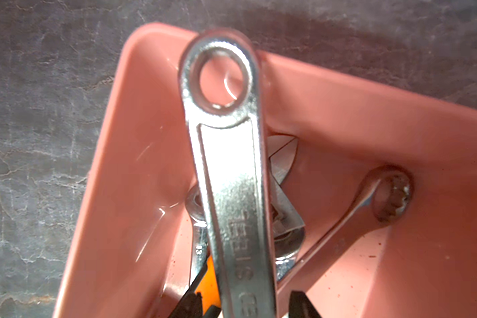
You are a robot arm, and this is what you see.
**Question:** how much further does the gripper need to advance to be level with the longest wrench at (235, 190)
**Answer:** 0.7cm

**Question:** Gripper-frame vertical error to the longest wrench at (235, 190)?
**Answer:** 4.9cm up

